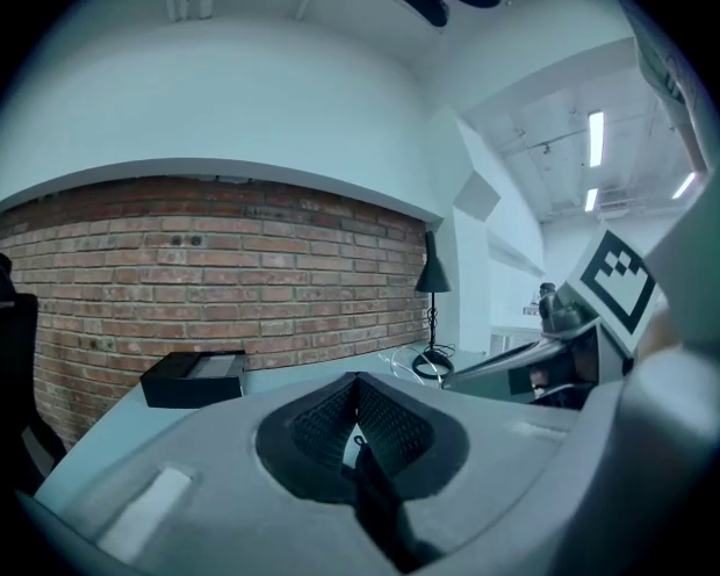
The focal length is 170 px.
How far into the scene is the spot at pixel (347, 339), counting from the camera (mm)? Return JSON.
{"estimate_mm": 712}

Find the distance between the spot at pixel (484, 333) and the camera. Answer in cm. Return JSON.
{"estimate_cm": 92.2}

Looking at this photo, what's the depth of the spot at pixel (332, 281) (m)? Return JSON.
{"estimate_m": 0.689}

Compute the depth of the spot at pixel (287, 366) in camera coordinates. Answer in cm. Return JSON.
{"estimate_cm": 58.5}

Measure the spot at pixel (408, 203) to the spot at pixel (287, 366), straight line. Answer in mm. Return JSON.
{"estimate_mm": 842}

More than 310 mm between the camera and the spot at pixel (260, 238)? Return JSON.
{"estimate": true}

